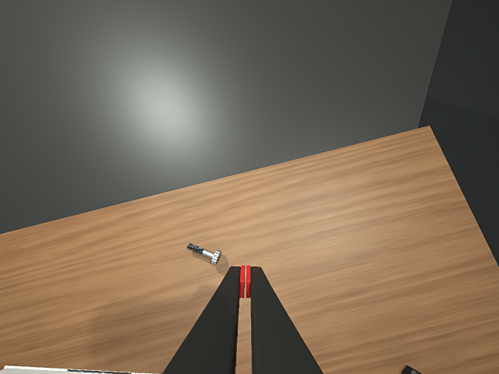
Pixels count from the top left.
Operator: Up or down in the image to point at point (x=423, y=339)?
Robot: Down.
Operator: Up or down in the image to point at point (x=214, y=124)?
Robot: Up.
Operator: Where's the bolt relative to the claw, left or right?
Robot: Left.
Operator: How far would my fingertips travel in a straight line to get to point (x=195, y=245)? In centimetres, please. A rough figure will do.
Robot: 12 centimetres.
Operator: What distance along the pointing axis separates the jaws from the bolt? In centimetres, please. A rough figure will do.
Robot: 10 centimetres.
Operator: How far is point (x=423, y=339) beyond where the jaws currently end, along the gripper axis? In centimetres, please. A rough figure will do.
Robot: 7 centimetres.
